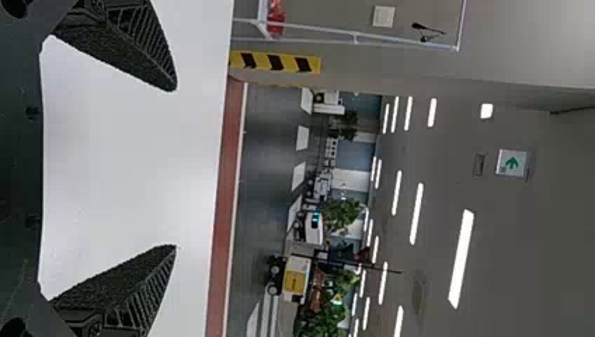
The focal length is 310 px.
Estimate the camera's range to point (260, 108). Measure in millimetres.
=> Somewhere near 3687 millimetres.
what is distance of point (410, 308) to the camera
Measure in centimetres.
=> Roughly 568.6 centimetres.
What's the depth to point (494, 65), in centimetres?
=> The camera is 181.0 centimetres from point (494, 65).
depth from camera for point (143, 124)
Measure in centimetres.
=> Somewhere near 32.1 centimetres.
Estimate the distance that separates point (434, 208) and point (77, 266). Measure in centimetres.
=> It's about 558.9 centimetres.
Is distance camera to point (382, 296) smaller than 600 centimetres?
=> no
